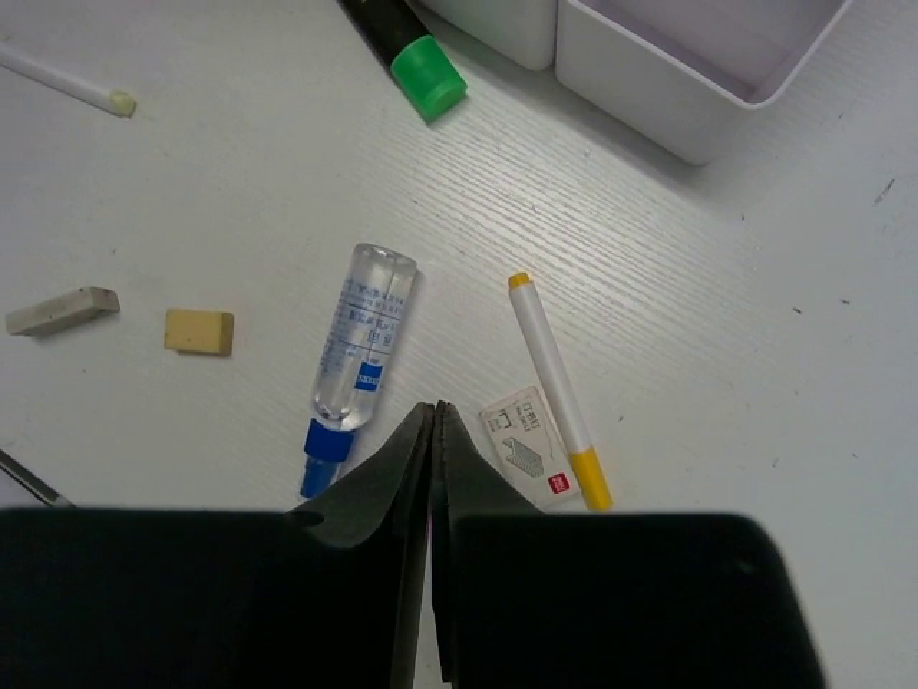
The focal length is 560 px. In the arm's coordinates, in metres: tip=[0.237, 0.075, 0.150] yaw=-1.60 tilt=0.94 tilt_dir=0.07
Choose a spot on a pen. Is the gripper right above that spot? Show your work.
Pen: pixel (399, 39)
Going straight down, the gripper lands at: (482, 397)
Error right in the picture ~ -0.042 m
Error up in the picture ~ 0.179 m
Picture right, in the arm's axes = (cos(yaw), sin(yaw)) = (cos(-1.60), sin(-1.60)) = (-0.029, -1.000)
Picture up, in the arm's axes = (-sin(yaw), cos(yaw)) = (1.000, -0.029)
Move = error right * picture right + error up * picture up = -0.042 * (-0.029, -1.000) + 0.179 * (1.000, -0.029) = (0.180, 0.037) m
Target = tip + move = (0.237, 0.075) + (0.180, 0.037) = (0.417, 0.112) m
Distance to move = sqrt(0.180**2 + 0.037**2) = 0.184 m
Lined up (within 0.02 m)? 0.184 >= 0.02, so no
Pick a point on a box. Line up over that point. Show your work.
Box: pixel (683, 71)
Going straight down, the gripper lands at: (482, 397)
Error right in the picture ~ 0.081 m
Error up in the picture ~ 0.126 m
Picture right, in the arm's axes = (cos(yaw), sin(yaw)) = (cos(-1.60), sin(-1.60)) = (-0.029, -1.000)
Picture up, in the arm's axes = (-sin(yaw), cos(yaw)) = (1.000, -0.029)
Move = error right * picture right + error up * picture up = 0.081 * (-0.029, -1.000) + 0.126 * (1.000, -0.029) = (0.124, -0.085) m
Target = tip + move = (0.237, 0.075) + (0.124, -0.085) = (0.361, -0.010) m
Distance to move = sqrt(0.124**2 + (-0.085)**2) = 0.150 m
Lined up before moving (within 0.02 m)? 0.150 >= 0.02, so no
